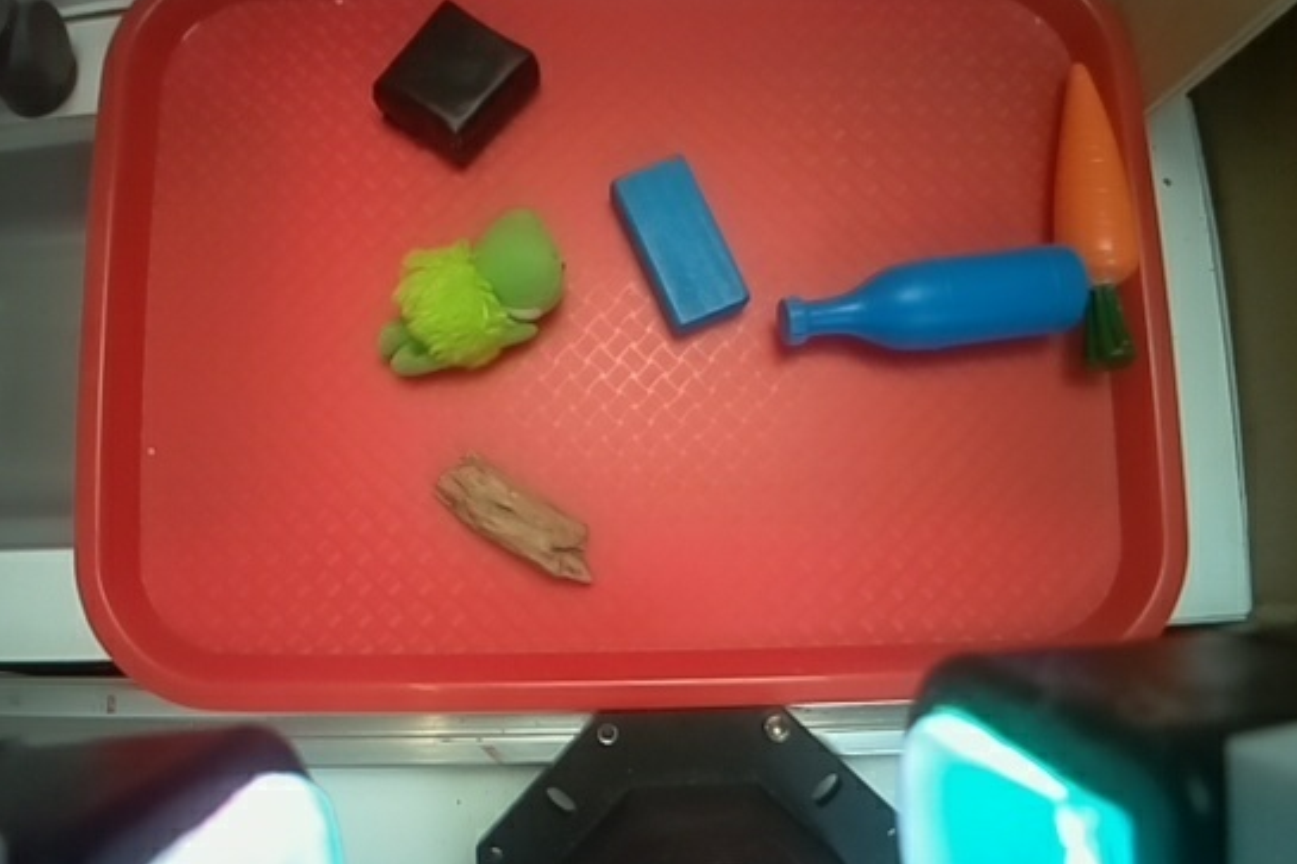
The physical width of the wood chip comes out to 2.2 centimeters.
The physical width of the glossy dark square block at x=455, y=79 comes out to 4.5 centimeters.
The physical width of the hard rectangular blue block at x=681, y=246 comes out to 3.0 centimeters.
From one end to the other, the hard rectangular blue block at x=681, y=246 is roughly 6.1 centimeters.
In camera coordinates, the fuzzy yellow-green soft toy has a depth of 25.8 centimeters.
